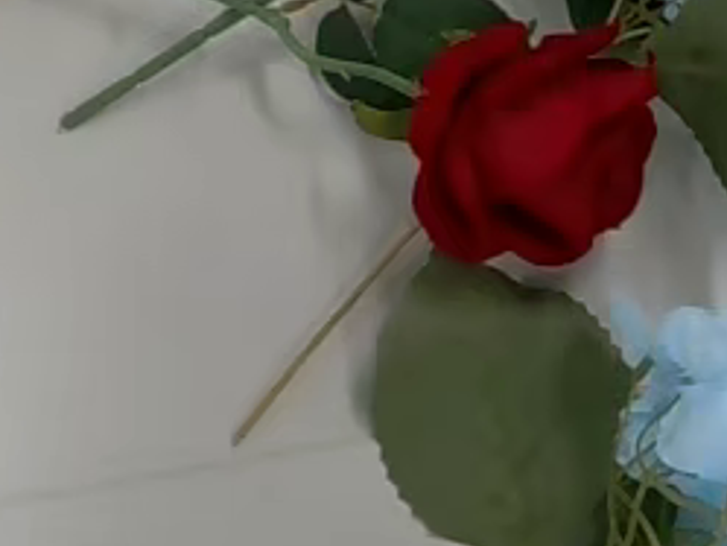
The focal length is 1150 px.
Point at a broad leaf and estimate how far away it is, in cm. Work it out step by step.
Pixel: (489, 413)
Edge pixels: (455, 541), (530, 286)
Size in the image = √((530 − 455)² + (541 − 286)²) = 266 px
Real size ≈ 8.8 cm
Depth = focal length × real size / size in the image = 1150 × 8.8 / 266 = 38.0 cm
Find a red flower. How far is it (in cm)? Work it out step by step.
Pixel: (562, 147)
Edge pixels: (412, 142), (648, 149)
Size in the image = √((648 − 412)² + (149 − 142)²) = 236 px
Real size ≈ 7.8 cm
Depth = focal length × real size / size in the image = 1150 × 7.8 / 236 = 38.0 cm
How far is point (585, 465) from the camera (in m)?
0.370
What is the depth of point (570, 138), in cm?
35.1
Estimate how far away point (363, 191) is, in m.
0.424
